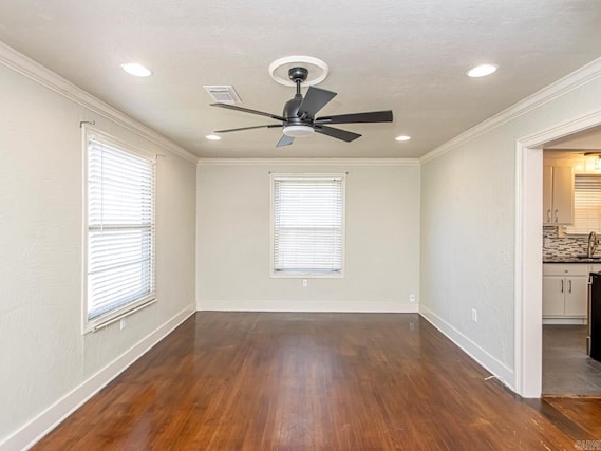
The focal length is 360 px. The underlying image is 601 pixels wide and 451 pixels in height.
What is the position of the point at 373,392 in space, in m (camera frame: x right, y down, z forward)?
(0.63, 1.46, 3.16)

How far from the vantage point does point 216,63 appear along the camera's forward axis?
2331 mm

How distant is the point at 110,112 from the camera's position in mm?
3265

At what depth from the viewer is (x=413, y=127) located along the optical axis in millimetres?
3945

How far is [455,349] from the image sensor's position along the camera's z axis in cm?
430

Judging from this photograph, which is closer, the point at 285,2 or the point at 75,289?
the point at 285,2

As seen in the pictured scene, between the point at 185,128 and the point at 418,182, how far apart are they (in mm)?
3843

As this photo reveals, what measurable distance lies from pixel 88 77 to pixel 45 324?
179 cm

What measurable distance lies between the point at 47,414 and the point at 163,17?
2712 mm

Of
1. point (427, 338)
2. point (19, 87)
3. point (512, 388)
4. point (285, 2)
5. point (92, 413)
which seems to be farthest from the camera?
point (427, 338)

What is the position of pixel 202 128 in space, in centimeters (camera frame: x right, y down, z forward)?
(-109, -108, 396)

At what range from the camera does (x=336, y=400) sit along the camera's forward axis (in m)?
2.99

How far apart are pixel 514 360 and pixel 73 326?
372 cm

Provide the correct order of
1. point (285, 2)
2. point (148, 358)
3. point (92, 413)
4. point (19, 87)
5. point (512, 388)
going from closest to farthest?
point (285, 2), point (19, 87), point (92, 413), point (512, 388), point (148, 358)

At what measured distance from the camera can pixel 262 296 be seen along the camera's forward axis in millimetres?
6035

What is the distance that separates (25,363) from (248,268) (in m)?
3.83

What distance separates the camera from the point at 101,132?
10.4 ft

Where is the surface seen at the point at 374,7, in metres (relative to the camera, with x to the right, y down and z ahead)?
(0.35, -1.04, 1.72)

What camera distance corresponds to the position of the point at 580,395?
315 centimetres

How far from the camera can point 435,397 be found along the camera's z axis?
3.09 meters

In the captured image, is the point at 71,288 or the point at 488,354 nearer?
the point at 71,288

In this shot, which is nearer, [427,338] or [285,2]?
[285,2]

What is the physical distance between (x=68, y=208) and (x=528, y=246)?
3777 millimetres
